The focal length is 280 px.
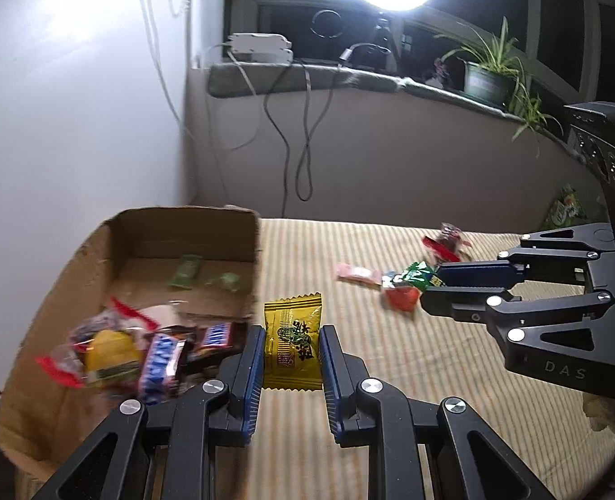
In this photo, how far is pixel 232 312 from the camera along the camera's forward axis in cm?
23.3

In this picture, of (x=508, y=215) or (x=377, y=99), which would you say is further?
(x=508, y=215)

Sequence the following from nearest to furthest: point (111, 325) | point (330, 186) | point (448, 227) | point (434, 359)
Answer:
point (111, 325) < point (434, 359) < point (448, 227) < point (330, 186)

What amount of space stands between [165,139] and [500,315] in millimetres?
550

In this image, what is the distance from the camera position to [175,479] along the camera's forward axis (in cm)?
3.9

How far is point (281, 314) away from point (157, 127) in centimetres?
45.0

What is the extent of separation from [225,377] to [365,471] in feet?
0.456

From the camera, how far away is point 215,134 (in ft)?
1.887

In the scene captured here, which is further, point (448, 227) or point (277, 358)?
point (448, 227)

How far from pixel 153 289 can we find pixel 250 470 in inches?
7.39

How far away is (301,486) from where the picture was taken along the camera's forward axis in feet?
0.426

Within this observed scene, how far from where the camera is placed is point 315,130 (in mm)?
580

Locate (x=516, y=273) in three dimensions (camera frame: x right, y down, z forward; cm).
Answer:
(12.4, 1.2, 13.0)

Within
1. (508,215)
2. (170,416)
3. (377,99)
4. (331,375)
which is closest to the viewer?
(170,416)

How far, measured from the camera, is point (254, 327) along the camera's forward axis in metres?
0.115

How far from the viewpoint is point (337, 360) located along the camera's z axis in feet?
0.306

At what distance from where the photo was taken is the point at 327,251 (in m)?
0.317

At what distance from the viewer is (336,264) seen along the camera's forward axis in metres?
0.300

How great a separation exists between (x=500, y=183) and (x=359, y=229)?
0.621 m

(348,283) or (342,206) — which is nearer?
(348,283)

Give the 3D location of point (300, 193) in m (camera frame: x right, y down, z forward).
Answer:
(-0.015, -0.141, 0.675)

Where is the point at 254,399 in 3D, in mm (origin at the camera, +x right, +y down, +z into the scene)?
(-17, 48, 79)

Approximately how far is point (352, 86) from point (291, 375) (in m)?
0.586
